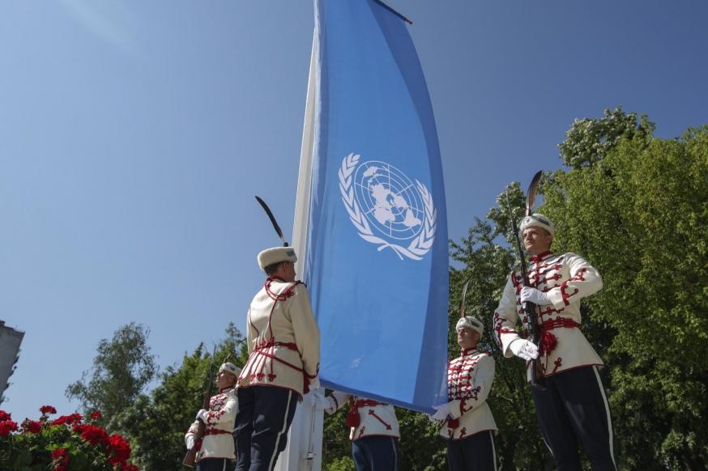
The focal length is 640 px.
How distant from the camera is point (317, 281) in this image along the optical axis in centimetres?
600

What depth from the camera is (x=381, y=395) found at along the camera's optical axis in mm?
5841

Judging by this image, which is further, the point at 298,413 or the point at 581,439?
the point at 298,413

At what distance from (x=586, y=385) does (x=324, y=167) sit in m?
3.32

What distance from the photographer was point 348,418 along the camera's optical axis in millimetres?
6656

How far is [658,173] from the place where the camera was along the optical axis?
53.0 feet

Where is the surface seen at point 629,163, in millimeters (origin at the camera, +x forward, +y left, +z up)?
(17454, -7666, 1991)

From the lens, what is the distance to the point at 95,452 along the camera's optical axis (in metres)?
5.08

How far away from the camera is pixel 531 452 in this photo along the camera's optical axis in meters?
17.4

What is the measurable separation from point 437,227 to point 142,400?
68.3 feet

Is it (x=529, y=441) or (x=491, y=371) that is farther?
(x=529, y=441)

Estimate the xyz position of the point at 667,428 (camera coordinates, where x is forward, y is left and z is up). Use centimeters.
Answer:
(1577, -782, -482)

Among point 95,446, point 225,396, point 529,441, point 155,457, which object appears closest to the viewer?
point 95,446

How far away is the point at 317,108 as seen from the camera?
673cm

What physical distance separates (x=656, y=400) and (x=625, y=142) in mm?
7386

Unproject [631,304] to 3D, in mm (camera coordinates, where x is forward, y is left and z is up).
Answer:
(15259, -6714, -1673)

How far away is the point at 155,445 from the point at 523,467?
1363 cm

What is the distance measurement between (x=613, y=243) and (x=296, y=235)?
1203cm

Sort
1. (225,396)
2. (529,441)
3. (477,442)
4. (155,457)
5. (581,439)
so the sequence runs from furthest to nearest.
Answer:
(155,457)
(529,441)
(225,396)
(477,442)
(581,439)

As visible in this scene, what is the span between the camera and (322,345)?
5780mm

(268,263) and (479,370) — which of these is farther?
(479,370)

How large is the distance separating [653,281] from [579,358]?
1213cm

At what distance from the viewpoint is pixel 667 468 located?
590 inches
